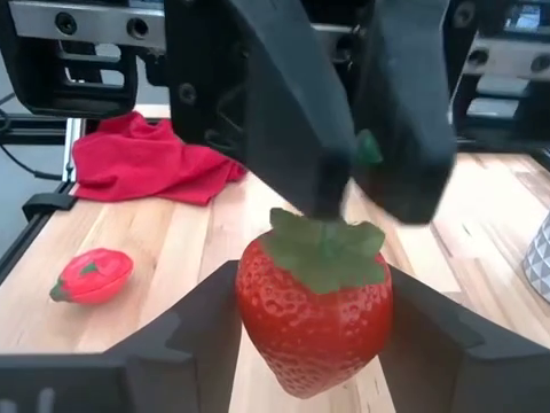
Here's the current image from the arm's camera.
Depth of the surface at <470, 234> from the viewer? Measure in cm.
about 45.7 centimeters
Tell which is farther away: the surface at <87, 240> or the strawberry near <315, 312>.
the surface at <87, 240>
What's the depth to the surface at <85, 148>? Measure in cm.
about 51.4 centimeters
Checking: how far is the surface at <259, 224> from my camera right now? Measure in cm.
about 45.8 centimeters
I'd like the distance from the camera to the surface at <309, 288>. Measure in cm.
about 8.1 centimeters
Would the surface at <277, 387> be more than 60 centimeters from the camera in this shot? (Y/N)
N
